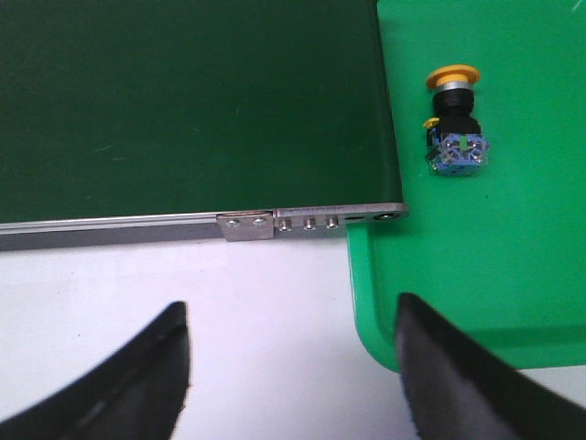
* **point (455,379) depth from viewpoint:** 0.099 m.
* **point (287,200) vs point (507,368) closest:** Point (507,368).
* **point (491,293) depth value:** 0.323 m.
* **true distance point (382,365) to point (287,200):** 0.133 m.
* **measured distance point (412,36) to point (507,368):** 0.346 m.
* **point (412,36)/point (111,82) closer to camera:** Point (111,82).
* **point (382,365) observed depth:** 0.305 m.
